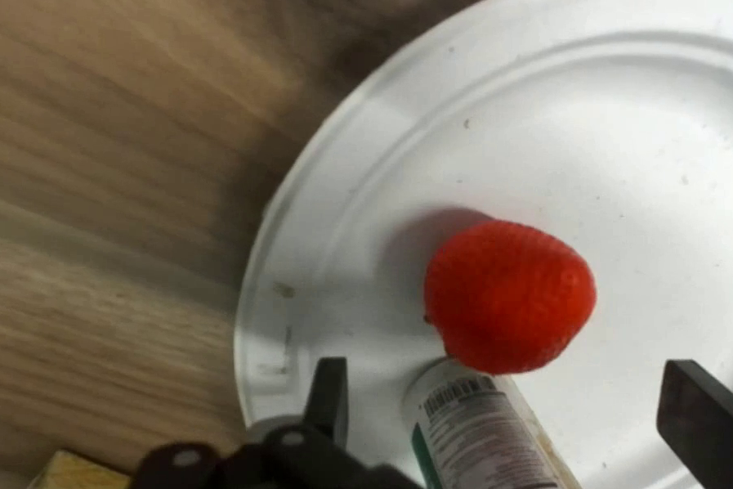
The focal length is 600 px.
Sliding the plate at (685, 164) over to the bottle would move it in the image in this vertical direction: down.
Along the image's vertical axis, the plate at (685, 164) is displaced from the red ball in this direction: up.
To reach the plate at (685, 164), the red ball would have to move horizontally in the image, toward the right.
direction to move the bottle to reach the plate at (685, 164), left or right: right
